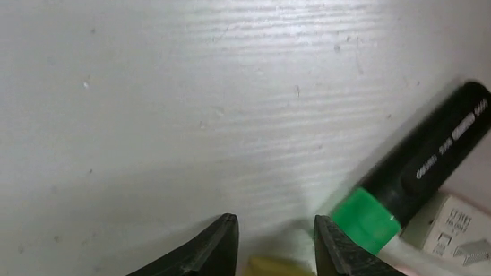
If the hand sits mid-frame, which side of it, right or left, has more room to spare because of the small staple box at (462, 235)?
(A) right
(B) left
(B) left
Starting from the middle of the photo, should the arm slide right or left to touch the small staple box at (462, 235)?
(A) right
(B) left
(A) right
